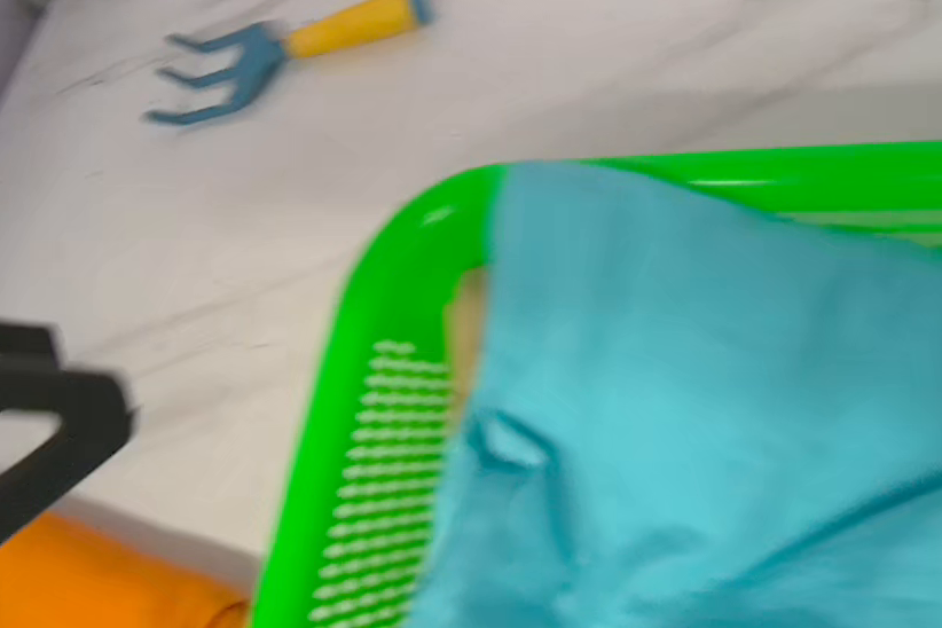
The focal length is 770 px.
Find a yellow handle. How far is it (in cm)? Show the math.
Pixel: (394, 14)
Edges: (287, 51), (427, 1)
Apparent size = sqrt((427 - 287)^2 + (51 - 1)^2) = 149 px
Physical size ≈ 10.5 cm
Distance from the camera = focal length * physical size / apparent size = 770 * 10.5 / 149 = 54.3 cm
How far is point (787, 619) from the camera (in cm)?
24.6
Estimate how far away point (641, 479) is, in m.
0.268
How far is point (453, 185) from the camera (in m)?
0.335
